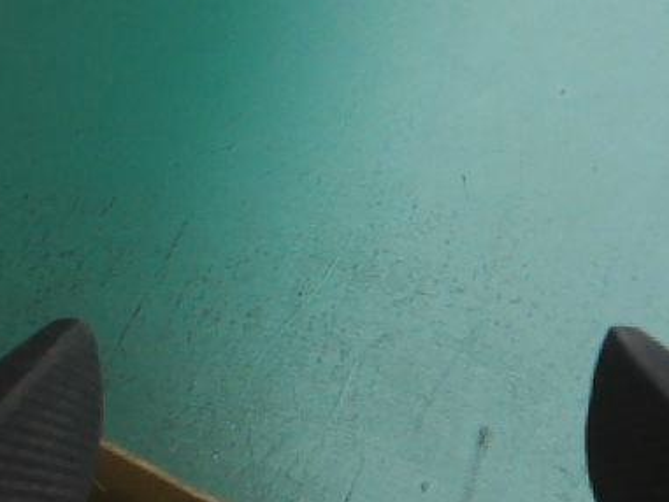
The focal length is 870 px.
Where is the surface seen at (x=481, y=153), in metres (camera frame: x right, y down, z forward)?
(0.088, -0.058, 0.512)

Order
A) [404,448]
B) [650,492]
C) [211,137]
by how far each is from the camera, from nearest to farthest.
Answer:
1. [650,492]
2. [404,448]
3. [211,137]

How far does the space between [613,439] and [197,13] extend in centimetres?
50.4

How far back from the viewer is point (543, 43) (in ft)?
1.78

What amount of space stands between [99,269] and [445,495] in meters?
0.22

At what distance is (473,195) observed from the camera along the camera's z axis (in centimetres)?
50.0

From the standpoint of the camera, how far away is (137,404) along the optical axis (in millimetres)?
461

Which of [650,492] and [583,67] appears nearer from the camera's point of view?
[650,492]

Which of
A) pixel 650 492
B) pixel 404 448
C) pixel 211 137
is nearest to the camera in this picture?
pixel 650 492

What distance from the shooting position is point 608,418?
117 mm

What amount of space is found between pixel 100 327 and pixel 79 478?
375mm

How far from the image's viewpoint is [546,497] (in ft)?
1.41

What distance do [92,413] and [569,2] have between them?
1.669ft

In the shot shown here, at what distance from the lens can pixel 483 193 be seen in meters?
0.50

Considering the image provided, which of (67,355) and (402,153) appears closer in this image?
(67,355)

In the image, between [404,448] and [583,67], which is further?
[583,67]

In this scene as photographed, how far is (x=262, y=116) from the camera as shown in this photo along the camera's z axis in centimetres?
53.1

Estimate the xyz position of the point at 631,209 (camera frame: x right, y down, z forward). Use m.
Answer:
(0.167, -0.024, 0.491)

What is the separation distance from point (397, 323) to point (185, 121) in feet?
0.60

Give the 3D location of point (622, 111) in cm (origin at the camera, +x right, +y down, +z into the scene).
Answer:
(17.4, -8.4, 51.9)

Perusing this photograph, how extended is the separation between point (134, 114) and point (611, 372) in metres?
0.46

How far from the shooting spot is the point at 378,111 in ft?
1.73

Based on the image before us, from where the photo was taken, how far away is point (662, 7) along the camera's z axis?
0.55 metres
